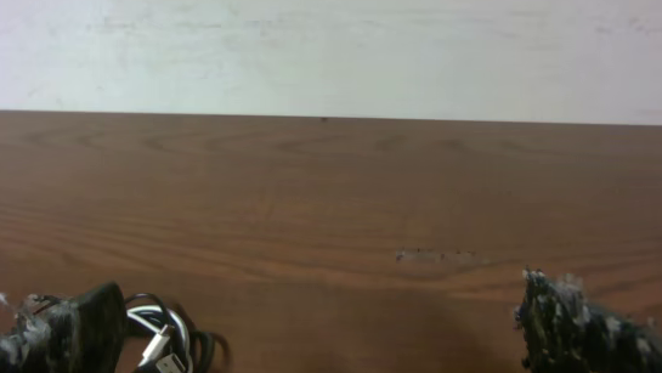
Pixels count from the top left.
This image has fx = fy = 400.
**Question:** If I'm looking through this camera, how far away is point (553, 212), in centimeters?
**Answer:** approximately 40.2 centimeters

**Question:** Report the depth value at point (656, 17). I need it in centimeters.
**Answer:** approximately 48.8 centimeters

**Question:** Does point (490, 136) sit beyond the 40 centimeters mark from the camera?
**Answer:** yes

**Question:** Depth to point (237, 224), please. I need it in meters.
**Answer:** approximately 0.393 meters

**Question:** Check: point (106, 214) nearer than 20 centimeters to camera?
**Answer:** no

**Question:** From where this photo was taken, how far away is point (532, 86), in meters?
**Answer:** approximately 0.539 meters

